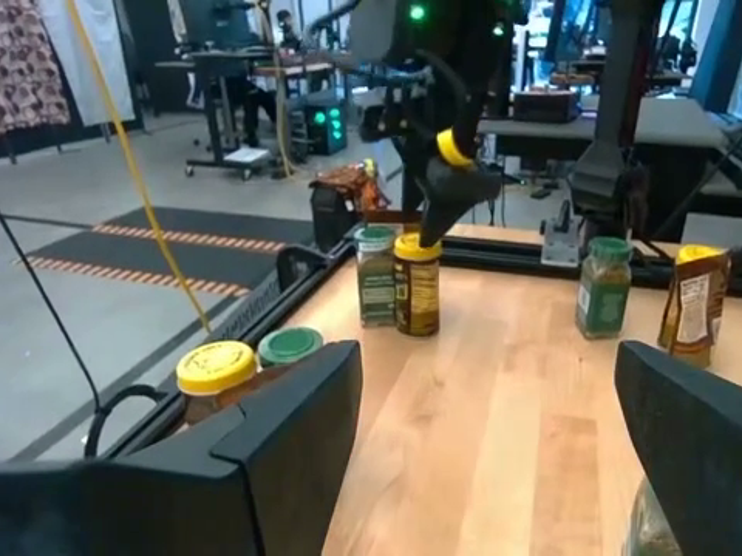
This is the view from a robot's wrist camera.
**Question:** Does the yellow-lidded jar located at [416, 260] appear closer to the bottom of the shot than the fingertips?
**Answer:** Nope

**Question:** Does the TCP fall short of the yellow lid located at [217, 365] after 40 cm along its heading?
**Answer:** Nope

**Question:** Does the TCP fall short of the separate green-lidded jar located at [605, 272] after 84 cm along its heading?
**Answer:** Nope

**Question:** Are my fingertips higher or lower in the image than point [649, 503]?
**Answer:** Higher

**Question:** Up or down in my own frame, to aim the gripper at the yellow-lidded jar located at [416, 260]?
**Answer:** Down

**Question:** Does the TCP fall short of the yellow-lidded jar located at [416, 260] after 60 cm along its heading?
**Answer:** Nope

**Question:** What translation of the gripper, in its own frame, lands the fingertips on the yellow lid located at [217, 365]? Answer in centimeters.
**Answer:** Left by 15.9 cm / down by 10.6 cm / forward by 19.1 cm

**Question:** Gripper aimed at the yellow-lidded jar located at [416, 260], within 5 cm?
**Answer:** Nope

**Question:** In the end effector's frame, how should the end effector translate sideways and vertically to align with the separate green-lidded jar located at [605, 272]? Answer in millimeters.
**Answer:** Right by 157 mm / down by 112 mm

